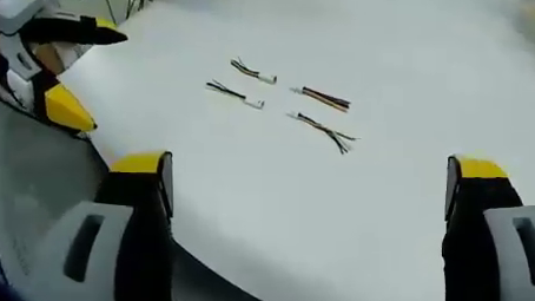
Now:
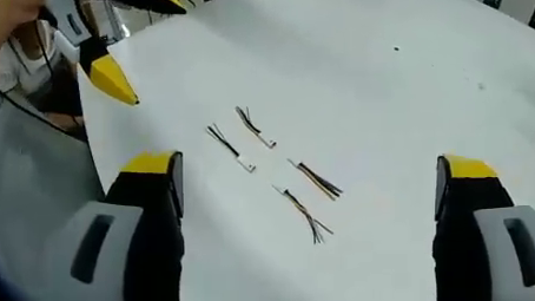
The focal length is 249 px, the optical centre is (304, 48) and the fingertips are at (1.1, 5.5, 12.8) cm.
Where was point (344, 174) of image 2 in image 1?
[348, 88]
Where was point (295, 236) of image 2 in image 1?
[319, 151]
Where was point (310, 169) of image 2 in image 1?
[314, 90]
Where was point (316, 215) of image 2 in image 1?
[335, 128]
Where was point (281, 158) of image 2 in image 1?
[284, 90]
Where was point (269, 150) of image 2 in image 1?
[271, 86]
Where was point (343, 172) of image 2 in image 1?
[347, 87]
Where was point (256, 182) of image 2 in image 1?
[268, 115]
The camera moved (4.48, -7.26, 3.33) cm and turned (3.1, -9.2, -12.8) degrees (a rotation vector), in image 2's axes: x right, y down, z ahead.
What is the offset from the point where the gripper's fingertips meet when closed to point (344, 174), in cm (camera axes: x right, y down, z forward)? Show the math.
Same point in image 1: (348, 88)
Lens distortion: too large to triangulate
Depth: about 29.2 cm
Right of the camera: about 5.3 cm
Down from the camera: about 16.3 cm
Offset = (right, down, depth) - fingertips = (5.3, 16.3, 29.2) - (1.1, 5.5, 12.8) = (4.2, 10.8, 16.4) cm
Between the fingers? no
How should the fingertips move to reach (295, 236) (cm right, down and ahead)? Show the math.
Same point in image 1: (319, 151)
Lens distortion: too large to triangulate
Depth: about 22.1 cm
Right of the camera: about -1.0 cm
Down from the camera: about 21.1 cm
Offset = (right, down, depth) - fingertips = (-1.0, 21.1, 22.1) - (1.1, 5.5, 12.8) = (-2.1, 15.6, 9.3) cm
Between the fingers? no
